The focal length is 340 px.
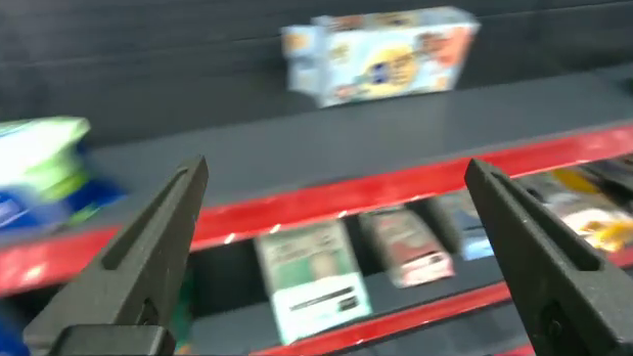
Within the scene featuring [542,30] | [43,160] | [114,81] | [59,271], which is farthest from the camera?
[542,30]

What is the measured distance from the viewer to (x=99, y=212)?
1.137ft

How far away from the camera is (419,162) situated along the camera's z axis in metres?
0.39

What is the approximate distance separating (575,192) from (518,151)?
1.813ft

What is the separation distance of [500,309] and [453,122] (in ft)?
2.83

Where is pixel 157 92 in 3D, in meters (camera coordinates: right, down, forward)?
(-0.246, -0.132, 0.525)

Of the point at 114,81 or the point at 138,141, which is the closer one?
the point at 138,141

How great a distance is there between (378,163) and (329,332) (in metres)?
0.39

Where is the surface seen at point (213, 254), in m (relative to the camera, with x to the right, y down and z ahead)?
(-0.235, 0.174, 0.767)

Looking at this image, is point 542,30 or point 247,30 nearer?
point 247,30

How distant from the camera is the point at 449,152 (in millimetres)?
400

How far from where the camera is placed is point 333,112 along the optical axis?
1.551 ft

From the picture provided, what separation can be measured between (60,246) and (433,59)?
0.48m

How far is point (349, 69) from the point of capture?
0.44 metres

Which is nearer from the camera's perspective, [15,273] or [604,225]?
[15,273]

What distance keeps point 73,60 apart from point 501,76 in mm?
659

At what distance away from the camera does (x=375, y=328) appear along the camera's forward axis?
662 millimetres

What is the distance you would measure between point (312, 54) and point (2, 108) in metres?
0.46

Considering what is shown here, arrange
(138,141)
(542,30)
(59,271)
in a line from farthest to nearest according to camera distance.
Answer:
(542,30)
(138,141)
(59,271)

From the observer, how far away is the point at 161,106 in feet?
1.63

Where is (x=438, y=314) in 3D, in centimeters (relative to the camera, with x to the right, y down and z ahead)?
(25.3, 28.4, 70.1)

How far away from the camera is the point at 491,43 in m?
0.65

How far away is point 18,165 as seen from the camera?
27.6cm
